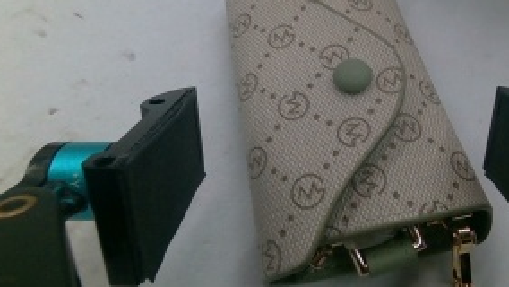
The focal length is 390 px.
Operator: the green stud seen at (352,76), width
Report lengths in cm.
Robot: roughly 1.0 cm
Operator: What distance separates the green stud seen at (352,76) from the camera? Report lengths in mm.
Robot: 104 mm.
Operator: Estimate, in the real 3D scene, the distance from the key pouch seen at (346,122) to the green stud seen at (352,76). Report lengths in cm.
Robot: About 1.3 cm apart.
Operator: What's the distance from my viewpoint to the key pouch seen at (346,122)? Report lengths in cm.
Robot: 10.0 cm, roughly.
